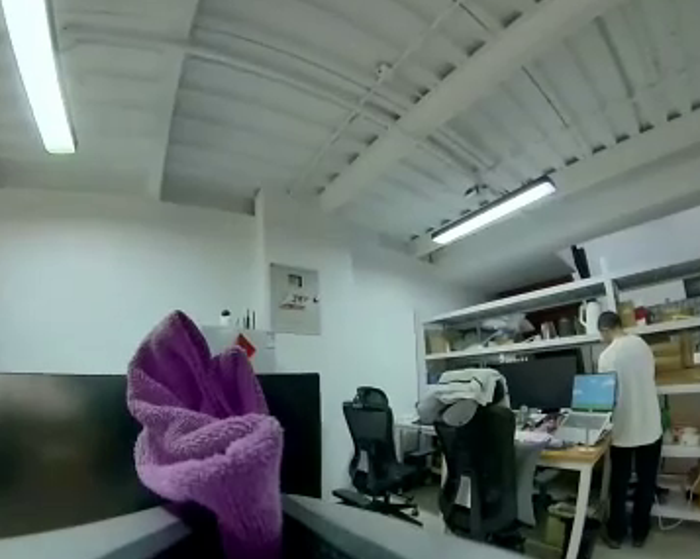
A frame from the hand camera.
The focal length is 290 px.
What is the Euclidean distance between the spot at pixel (518,379) and the monitor at pixel (59,438)? (Unit: feet)
Answer:
8.1ft.
What is the Euclidean distance between the spot at pixel (206,101) and the spot at pixel (351,375)? (Unit: feet)
Answer:
7.1ft.
What is the Euclidean distance between the spot at pixel (328,395) and the spot at pixel (38,252)? (Unit: feet)
Answer:
7.8ft.
What is the Euclidean distance between the spot at pixel (34,450) and the spot at pixel (473,287)? (Unit: feet)
Answer:
14.4ft.
What's the camera's distance to the monitor at pixel (59,438)? (Unit: feet)
Answer:
0.7ft.
How far away does the spot at pixel (351,375) sit from the point where this was shot? (Unit: feet)
Answer:
7.7ft.
